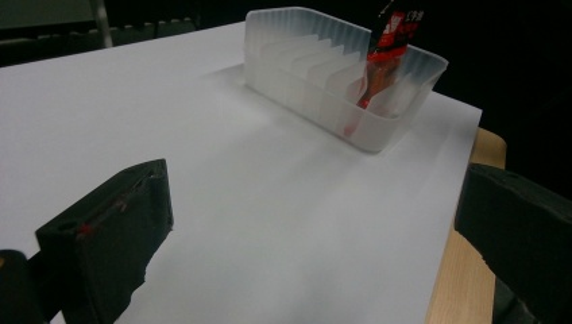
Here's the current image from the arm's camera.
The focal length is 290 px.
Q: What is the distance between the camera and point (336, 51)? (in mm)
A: 420
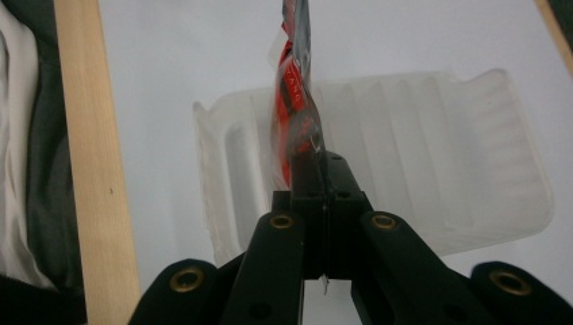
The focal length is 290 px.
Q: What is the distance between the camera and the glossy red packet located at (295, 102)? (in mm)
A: 125
